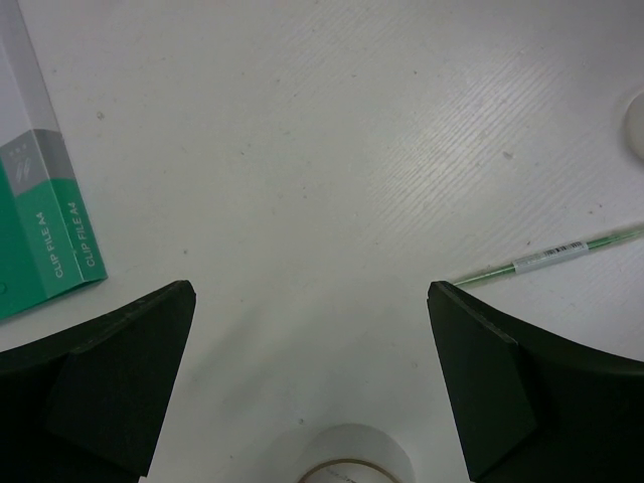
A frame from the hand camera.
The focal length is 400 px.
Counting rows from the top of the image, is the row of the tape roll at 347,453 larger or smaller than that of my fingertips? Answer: Larger.
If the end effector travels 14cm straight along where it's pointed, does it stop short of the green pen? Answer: No.
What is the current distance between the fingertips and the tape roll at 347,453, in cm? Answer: About 14.4cm.
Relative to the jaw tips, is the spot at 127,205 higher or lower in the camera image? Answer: Higher.
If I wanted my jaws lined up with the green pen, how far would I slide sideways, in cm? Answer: Right 16.3cm.
